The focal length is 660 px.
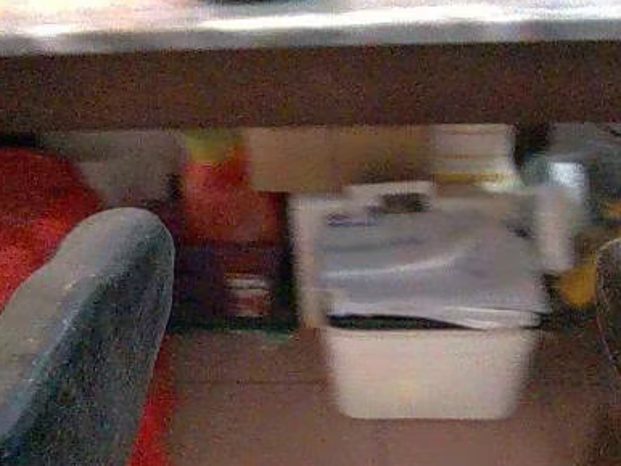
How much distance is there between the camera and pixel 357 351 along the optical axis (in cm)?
96.0

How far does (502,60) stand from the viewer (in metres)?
0.49

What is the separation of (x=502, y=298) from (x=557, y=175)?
0.30 meters

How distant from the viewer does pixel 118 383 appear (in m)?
0.08

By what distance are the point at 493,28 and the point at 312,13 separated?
135 mm

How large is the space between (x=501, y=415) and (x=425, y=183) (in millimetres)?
387

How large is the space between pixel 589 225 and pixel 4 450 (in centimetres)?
106.6

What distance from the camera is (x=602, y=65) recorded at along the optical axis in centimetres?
49.4

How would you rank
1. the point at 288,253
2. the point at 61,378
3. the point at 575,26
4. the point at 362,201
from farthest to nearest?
the point at 288,253 → the point at 362,201 → the point at 575,26 → the point at 61,378

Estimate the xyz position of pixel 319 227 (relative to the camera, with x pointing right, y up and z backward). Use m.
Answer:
(0.016, 0.010, -1.085)

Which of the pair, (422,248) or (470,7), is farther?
(422,248)

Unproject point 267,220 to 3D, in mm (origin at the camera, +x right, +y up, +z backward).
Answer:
(-73, 22, -1159)

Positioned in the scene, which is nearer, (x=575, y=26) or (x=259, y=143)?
(x=575, y=26)

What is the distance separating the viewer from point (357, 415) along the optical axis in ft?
3.48

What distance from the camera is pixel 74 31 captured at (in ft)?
1.58

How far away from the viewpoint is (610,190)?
3.521ft

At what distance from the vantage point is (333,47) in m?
0.50

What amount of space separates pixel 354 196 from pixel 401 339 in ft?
0.79

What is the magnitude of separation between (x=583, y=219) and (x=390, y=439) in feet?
1.54

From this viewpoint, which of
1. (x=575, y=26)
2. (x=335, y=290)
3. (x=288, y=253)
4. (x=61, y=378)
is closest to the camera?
(x=61, y=378)

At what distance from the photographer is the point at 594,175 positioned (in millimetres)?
1094

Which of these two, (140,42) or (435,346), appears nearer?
(140,42)

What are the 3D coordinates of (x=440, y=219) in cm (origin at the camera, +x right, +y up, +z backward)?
(20.6, 2.2, -102.9)
